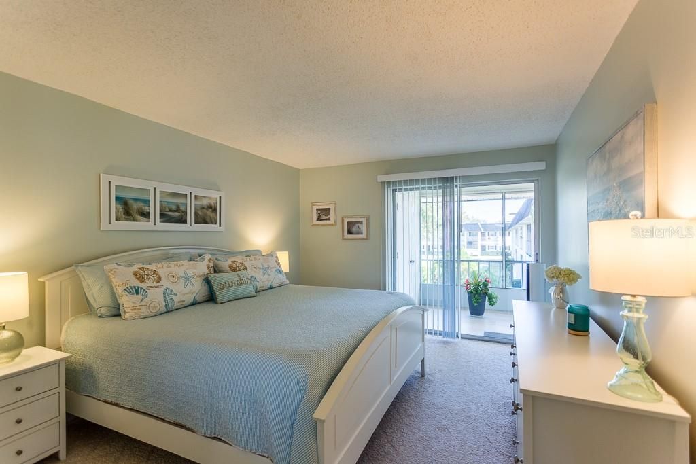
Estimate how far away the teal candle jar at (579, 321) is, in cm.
172.9
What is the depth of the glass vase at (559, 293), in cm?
235.9
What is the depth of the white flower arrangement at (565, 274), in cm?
219.8
